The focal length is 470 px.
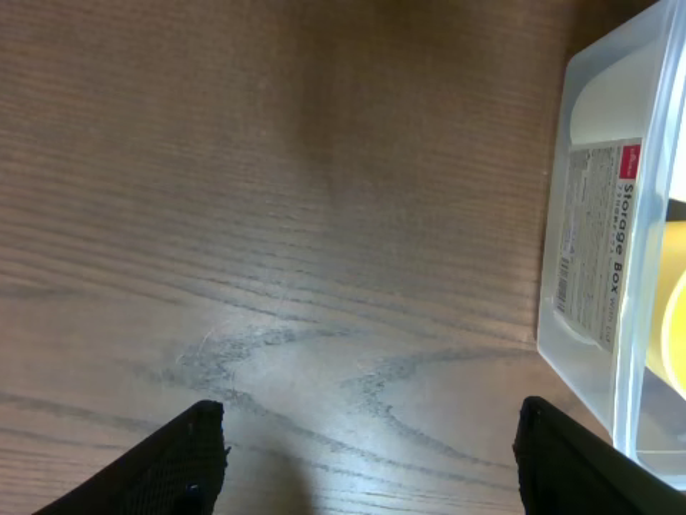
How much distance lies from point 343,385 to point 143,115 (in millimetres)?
175

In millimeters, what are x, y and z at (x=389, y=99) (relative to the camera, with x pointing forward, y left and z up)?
(232, -23, 79)

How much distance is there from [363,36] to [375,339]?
156 millimetres

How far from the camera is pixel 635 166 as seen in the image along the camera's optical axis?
0.162 meters

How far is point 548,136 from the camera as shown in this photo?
9.40 inches

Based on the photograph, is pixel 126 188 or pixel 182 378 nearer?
pixel 126 188

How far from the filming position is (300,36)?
0.225 meters

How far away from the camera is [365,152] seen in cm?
23.7

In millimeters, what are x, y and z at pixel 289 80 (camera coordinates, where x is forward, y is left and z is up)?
(229, 26, 87)

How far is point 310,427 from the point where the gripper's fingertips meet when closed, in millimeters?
182

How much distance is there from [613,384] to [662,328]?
0.097 feet

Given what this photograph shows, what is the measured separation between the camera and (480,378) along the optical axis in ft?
0.863

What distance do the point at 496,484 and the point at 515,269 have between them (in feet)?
0.438

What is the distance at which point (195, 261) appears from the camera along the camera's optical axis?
244mm

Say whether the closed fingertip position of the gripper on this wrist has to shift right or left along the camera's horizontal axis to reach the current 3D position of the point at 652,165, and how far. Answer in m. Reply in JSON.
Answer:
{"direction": "right", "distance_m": 0.103}

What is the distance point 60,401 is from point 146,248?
0.099 m

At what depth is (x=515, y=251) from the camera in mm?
250

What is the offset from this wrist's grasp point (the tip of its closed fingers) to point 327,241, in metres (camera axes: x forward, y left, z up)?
(0.150, 0.010, 0.043)

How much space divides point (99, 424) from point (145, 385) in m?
0.035

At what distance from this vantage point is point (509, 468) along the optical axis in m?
0.275

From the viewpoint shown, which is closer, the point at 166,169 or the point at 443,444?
the point at 166,169

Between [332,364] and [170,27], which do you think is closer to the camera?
[170,27]

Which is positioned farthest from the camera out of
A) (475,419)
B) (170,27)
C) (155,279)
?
(475,419)

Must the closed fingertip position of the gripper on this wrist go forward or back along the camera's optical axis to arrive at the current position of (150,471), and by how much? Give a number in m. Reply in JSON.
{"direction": "back", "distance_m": 0.023}

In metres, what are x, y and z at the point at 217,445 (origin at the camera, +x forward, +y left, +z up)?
(0.102, 0.027, -0.041)

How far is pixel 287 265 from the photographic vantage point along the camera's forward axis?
0.247m

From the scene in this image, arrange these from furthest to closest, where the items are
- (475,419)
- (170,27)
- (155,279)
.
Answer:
(475,419), (155,279), (170,27)
